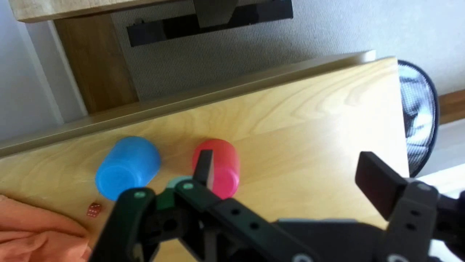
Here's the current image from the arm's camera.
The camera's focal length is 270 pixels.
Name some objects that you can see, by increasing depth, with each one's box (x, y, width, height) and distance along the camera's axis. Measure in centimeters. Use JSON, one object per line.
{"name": "blue plastic cup", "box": [95, 136, 66, 65], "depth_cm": 33.9}
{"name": "red plastic cup", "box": [192, 139, 48, 60], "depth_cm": 35.4}
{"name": "orange cloth", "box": [0, 195, 91, 67], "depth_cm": 40.1}
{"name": "red die", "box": [87, 202, 15, 16], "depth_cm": 41.2}
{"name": "black mesh basket", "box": [398, 60, 41, 117], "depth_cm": 81.9}

